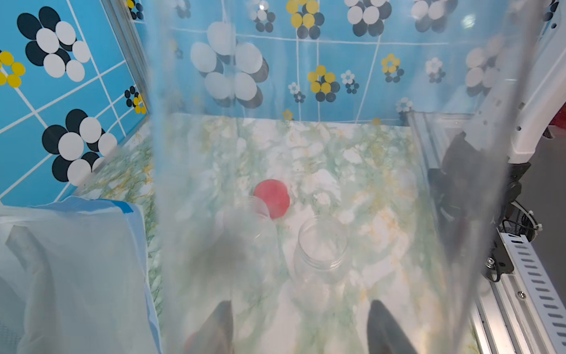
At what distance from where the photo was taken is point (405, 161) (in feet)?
1.934

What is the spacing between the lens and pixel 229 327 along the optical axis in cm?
39.7

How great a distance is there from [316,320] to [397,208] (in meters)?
0.235

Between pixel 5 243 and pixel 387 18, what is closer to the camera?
pixel 5 243

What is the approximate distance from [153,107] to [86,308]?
2.358 ft

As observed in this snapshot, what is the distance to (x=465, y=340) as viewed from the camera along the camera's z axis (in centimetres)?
36.6

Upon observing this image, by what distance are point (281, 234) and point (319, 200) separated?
0.099 meters

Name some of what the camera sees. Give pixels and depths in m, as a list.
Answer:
- jar wall (314,140): 0.660 m

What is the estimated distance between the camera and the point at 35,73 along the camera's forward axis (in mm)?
511

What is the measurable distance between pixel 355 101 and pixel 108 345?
2.034ft

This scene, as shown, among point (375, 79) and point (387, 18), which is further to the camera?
point (375, 79)

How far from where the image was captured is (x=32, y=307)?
0.465ft

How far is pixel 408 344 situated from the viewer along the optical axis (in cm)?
36.3

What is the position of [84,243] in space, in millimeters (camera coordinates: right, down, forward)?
(-140, 43, 206)

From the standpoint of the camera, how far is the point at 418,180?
536 millimetres

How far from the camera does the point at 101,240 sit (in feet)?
0.686

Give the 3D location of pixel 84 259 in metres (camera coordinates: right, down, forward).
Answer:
(-0.135, 0.052, 0.200)

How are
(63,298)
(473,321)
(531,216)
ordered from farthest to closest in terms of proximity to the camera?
(531,216) → (473,321) → (63,298)
